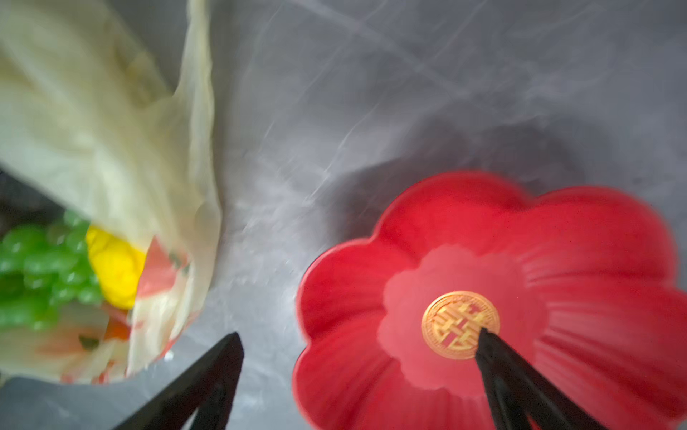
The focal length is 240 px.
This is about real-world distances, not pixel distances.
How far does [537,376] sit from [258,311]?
0.711 ft

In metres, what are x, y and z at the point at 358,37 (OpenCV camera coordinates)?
(-0.001, -0.108, 0.162)

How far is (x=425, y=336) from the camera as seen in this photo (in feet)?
0.676

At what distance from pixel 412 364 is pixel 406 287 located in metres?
0.071

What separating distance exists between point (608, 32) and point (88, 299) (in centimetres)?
43.2

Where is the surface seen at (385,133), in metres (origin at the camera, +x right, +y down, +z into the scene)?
(0.019, -0.050, 0.174)

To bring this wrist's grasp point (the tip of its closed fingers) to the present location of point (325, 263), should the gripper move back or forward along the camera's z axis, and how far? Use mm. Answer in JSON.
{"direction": "forward", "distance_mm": 68}

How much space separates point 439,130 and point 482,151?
0.033 metres

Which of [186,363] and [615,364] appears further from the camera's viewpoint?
[186,363]

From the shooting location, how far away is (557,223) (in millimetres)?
156

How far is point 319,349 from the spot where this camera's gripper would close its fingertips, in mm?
100

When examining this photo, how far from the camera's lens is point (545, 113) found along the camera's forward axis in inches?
6.22

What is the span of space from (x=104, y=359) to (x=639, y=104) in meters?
0.429

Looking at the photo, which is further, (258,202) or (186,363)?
(186,363)

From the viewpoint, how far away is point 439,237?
179 millimetres

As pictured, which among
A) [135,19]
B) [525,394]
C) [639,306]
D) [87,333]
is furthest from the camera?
[87,333]

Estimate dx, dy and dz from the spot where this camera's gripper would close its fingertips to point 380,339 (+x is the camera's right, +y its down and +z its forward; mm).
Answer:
(20, 59, 118)

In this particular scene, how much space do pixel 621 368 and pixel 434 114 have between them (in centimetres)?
20.2

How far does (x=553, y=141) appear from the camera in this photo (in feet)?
0.528

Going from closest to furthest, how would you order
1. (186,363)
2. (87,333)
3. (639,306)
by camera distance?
(639,306) < (87,333) < (186,363)

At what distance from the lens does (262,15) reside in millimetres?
167

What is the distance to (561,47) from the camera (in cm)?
14.9

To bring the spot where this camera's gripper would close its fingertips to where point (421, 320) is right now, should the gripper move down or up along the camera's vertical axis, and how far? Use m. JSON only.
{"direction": "down", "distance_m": 0.039}

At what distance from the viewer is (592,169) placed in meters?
0.162

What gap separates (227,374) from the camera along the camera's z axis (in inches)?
3.37

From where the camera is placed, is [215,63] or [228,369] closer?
[228,369]

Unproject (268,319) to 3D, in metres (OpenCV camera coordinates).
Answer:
(-0.085, 0.098, 0.225)
